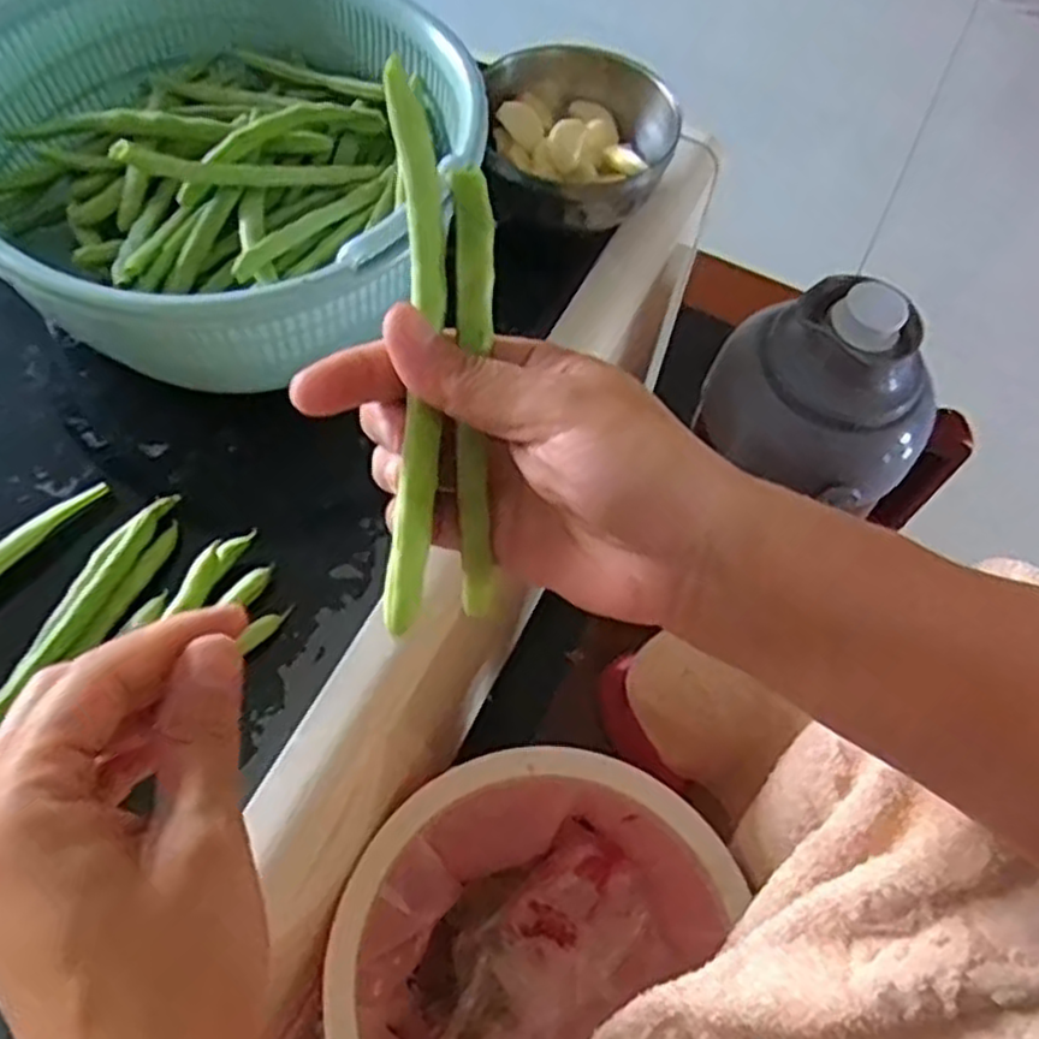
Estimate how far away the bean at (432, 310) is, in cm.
26.1
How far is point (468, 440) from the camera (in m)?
0.271
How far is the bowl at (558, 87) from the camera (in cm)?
53.0
